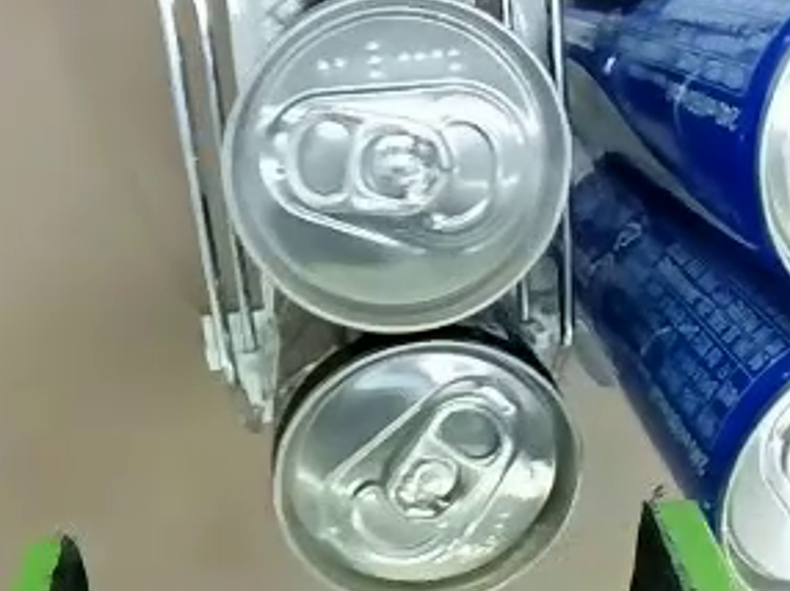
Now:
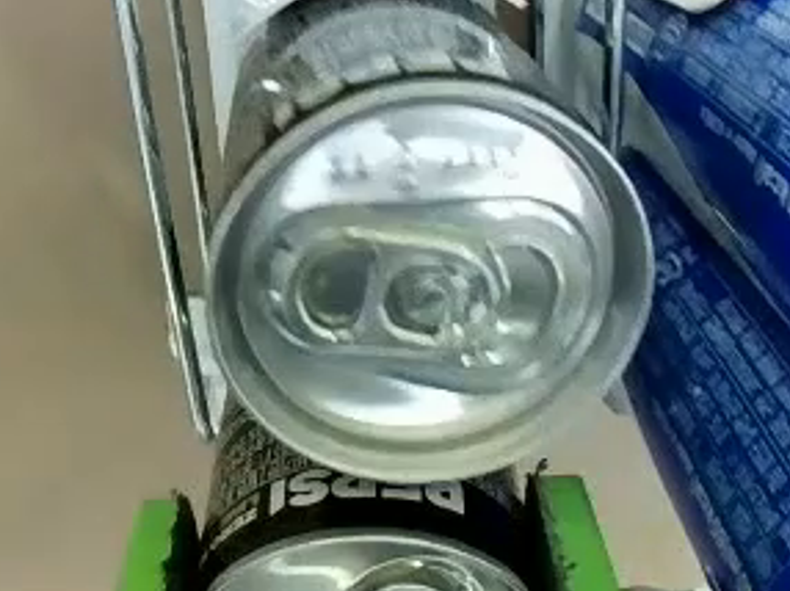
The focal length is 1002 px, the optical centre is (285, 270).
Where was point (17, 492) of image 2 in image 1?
[61, 510]
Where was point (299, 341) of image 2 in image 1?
[299, 209]
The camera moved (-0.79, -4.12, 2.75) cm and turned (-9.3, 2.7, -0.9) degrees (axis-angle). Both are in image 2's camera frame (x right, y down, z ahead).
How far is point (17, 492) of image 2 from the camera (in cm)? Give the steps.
Same point in image 1: (61, 510)
Lens distortion: too large to triangulate
Depth by eye ≈ 28.6 cm
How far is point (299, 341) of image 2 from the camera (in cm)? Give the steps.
Same point in image 1: (299, 209)
Lens distortion: small
Without the rotation = (299, 209) rotated by (9.3, -2.7, 0.9) degrees = (254, 42)
Parallax in y = 42 - 341 = -299 px
Pixels from centre = 42 - 270 = -228 px
Depth = (focal length × move down - pixels from centre × move ahead) / parallax = (1002 × (-4.12) - (-228) × 2.75) / (-299) = (-4128.24 - (-627)) / (-299) = -3501.24 / (-299) = 11.7 cm
